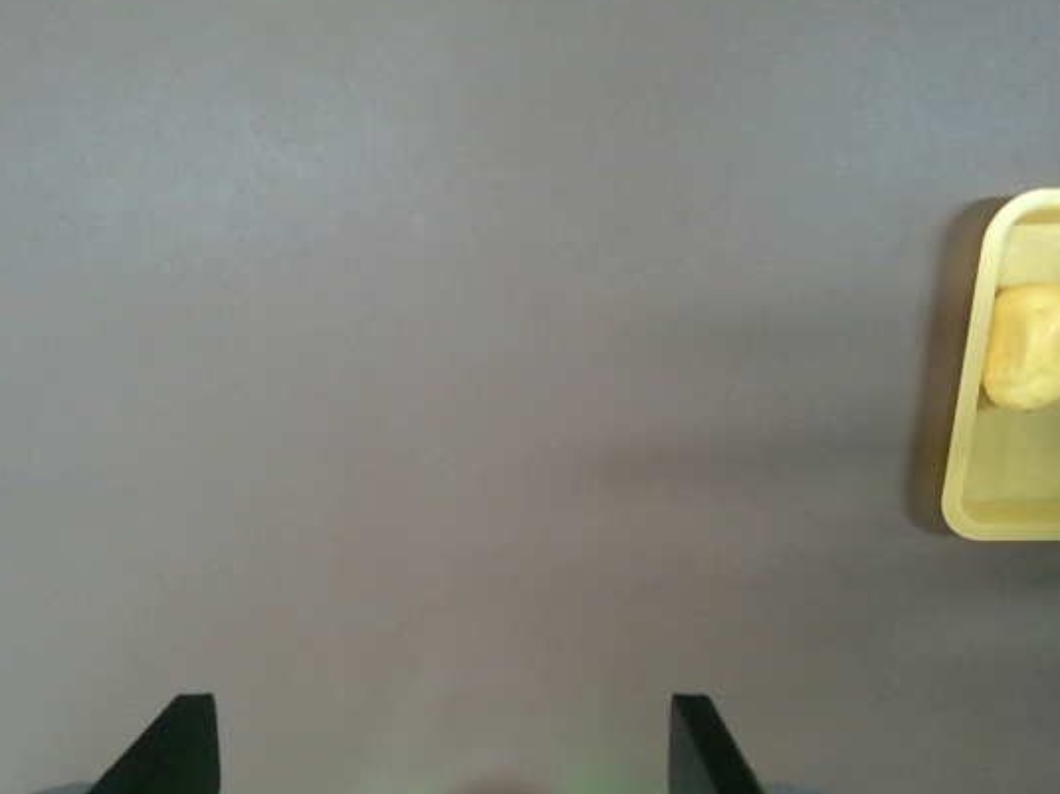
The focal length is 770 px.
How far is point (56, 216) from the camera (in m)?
0.566
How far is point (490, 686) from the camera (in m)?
0.663
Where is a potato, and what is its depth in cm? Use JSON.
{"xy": [1035, 347], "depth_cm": 53.0}
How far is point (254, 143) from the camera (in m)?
0.548
